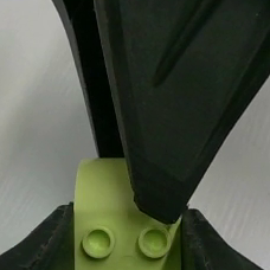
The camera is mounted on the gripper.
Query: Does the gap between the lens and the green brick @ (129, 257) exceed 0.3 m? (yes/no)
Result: no
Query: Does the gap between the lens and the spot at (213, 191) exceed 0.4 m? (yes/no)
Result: no
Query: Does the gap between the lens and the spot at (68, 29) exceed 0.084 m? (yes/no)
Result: yes
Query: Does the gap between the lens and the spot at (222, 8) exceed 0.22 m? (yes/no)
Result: no
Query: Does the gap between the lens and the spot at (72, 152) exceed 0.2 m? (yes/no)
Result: yes
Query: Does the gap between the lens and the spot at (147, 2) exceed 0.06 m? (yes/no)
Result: yes
